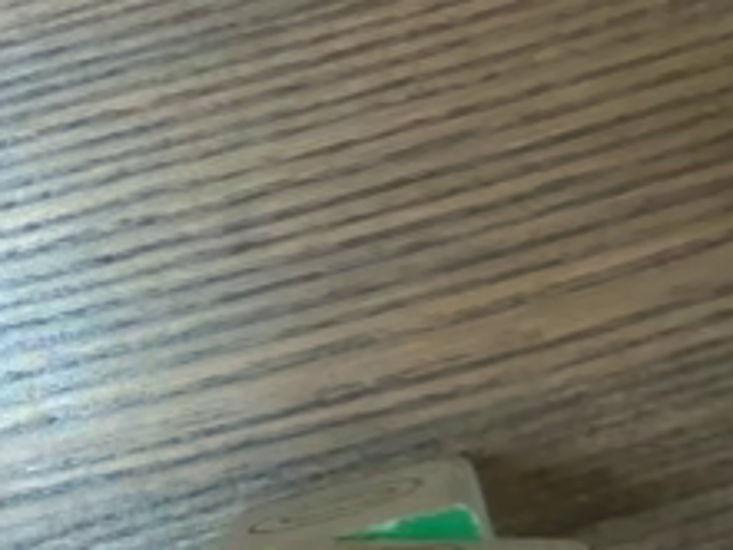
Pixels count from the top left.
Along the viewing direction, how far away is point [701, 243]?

130 mm.

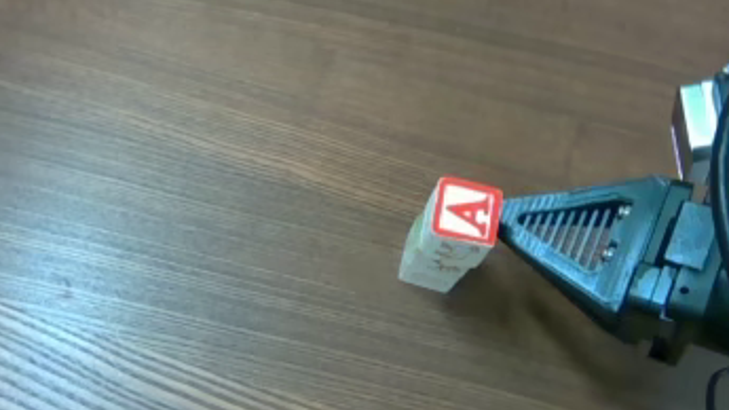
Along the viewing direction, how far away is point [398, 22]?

468 mm.

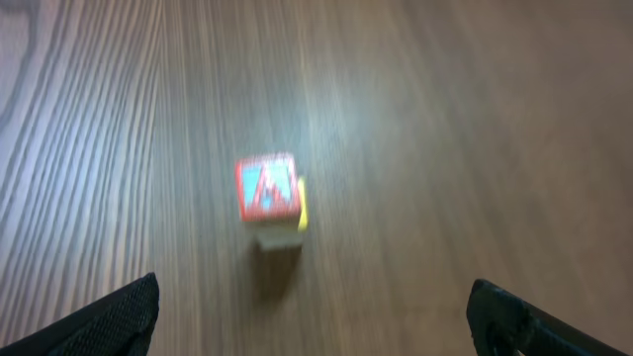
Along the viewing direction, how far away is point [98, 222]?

228 mm.

